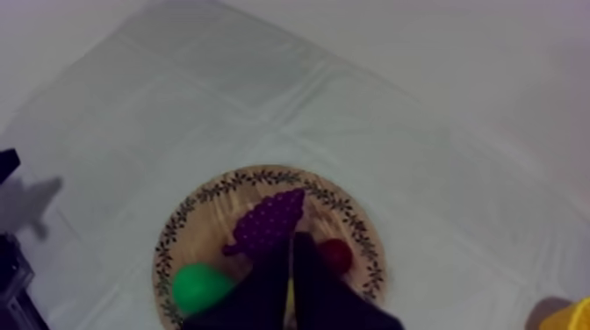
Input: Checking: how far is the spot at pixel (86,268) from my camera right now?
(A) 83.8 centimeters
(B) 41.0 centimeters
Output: B
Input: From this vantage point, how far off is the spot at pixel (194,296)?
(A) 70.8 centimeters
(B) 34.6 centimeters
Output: B
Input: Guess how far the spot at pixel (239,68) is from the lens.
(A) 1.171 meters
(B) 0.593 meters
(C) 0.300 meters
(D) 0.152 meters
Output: B
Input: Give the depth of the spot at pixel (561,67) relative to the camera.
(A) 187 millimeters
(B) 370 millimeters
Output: B
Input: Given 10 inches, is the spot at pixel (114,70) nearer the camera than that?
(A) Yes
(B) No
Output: B
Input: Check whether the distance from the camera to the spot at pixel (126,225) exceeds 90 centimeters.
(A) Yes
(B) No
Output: B
